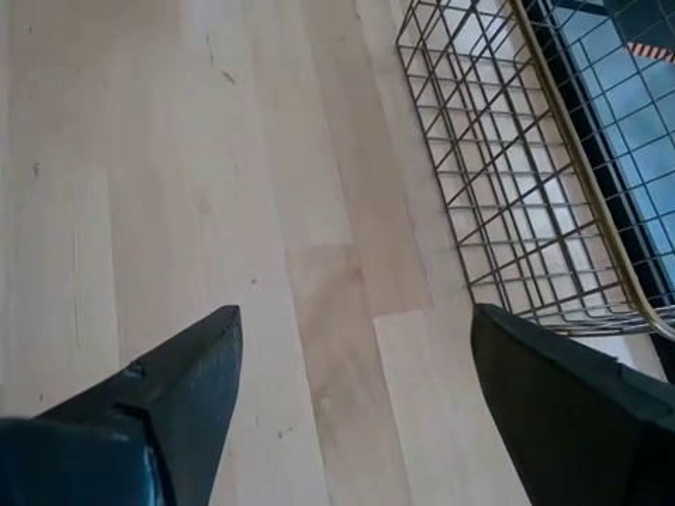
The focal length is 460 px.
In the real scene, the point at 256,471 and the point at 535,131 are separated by 34.7 cm, point to point.
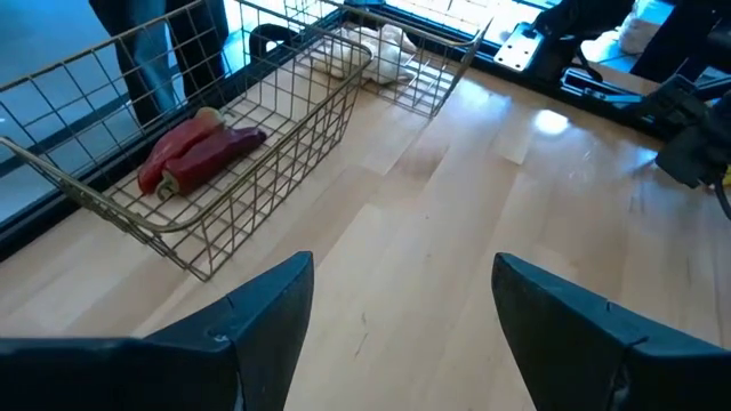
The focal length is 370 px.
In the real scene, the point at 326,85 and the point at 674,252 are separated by 49.6 cm, point to point.
